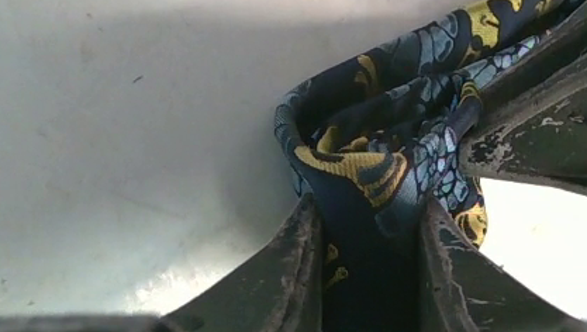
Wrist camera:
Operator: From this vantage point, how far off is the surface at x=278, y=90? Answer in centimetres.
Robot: 15.8 cm
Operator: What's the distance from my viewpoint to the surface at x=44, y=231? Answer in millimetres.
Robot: 127 mm
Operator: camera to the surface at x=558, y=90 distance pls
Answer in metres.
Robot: 0.146 m
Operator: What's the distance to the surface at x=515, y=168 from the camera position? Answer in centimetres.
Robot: 16.4 cm
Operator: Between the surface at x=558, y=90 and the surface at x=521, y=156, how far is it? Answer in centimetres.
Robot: 2.3 cm
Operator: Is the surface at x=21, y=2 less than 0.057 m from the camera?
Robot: no
